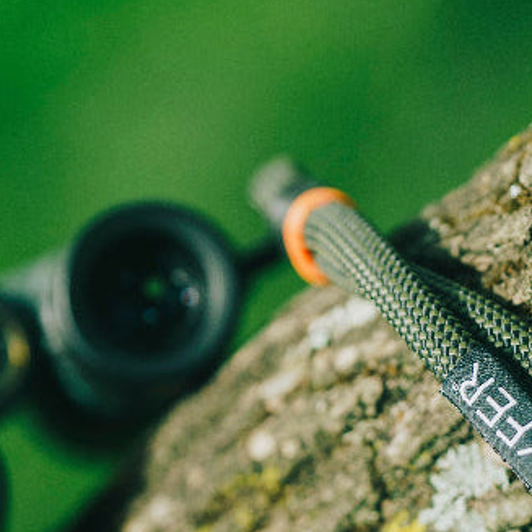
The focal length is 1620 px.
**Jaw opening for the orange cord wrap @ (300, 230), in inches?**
0.7

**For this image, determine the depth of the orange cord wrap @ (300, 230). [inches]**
12.3

